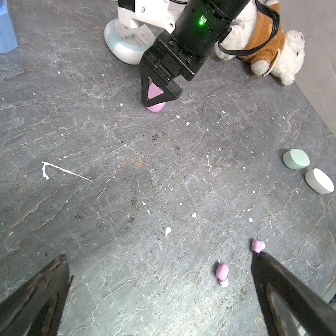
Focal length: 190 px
1. Determine the physical width of the shut mint case @ (295,159).
~59 millimetres
2. Taking depth into account, what's the distance between the shut mint case @ (295,159) and the shut white case @ (319,180)?
~70 millimetres
3. Depth to the shut mint case @ (295,159), please.
~417 millimetres
